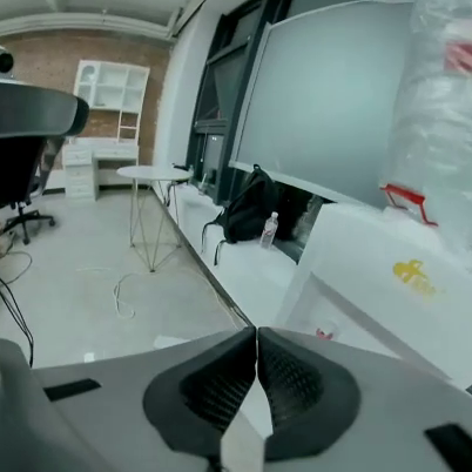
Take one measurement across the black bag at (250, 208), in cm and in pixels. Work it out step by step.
True span ≈ 57.2 cm
Endpoints: (216, 250), (273, 181)
Span in the image = √((273 - 216)² + (250 - 181)²) = 89 px
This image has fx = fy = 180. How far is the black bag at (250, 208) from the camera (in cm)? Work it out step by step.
Distance = focal length × true span / span in the image = 180 × 57.2 / 89 = 115.7 cm
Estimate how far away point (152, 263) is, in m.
1.329
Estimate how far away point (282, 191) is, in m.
1.192
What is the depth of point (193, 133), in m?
2.150
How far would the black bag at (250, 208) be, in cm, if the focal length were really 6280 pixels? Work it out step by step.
Distance = focal length × true span / span in the image = 6280 × 57.2 / 89 = 4036.1 cm
